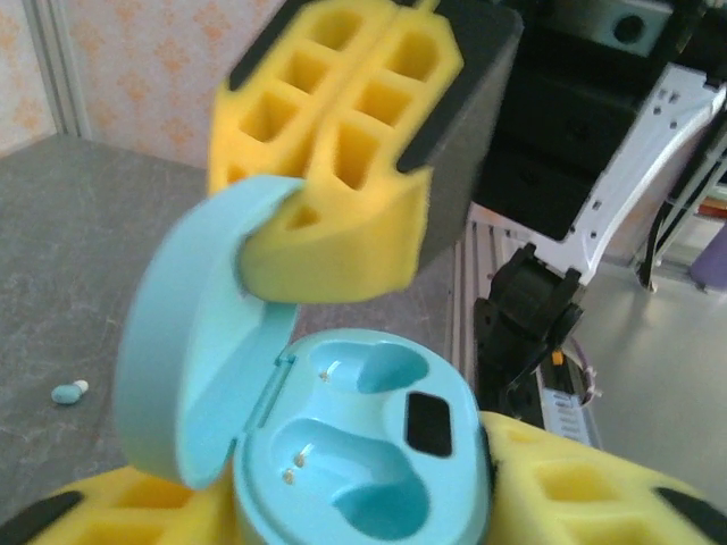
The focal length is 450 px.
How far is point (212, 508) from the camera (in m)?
0.061
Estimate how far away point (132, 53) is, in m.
0.715
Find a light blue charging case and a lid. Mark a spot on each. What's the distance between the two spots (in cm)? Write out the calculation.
Light blue charging case: at (347, 428), depth ≈ 7.3 cm
Lid: at (193, 305), depth ≈ 5.4 cm
Offset in the image plane ≈ 2.8 cm
Depth offset = 7.3 − 5.4 = 1.9 cm
Straight-line distance = √(offset in the image plane² + depth offset²) = √(2.8² + 1.9²) = 3.4 cm
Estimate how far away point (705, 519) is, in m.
0.055
